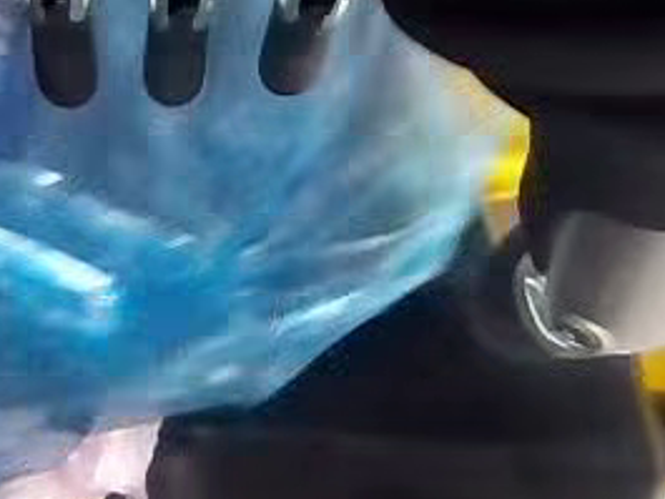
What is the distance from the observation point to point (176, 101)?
16.1 centimetres

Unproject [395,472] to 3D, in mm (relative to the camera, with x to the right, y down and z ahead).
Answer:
(28, 110, 395)

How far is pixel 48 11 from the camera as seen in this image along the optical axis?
0.14 meters

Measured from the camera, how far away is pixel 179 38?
0.14m

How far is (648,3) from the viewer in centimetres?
7.5

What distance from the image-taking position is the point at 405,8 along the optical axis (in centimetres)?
9.7

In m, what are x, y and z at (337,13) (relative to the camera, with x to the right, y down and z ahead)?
(0.001, -0.043, 0.137)

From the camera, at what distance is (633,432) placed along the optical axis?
38.0cm

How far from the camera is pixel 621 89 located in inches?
3.55

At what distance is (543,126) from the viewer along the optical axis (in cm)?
10.9

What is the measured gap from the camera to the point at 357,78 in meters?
0.20

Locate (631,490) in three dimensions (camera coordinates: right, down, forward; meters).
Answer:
(0.127, 0.105, 0.368)
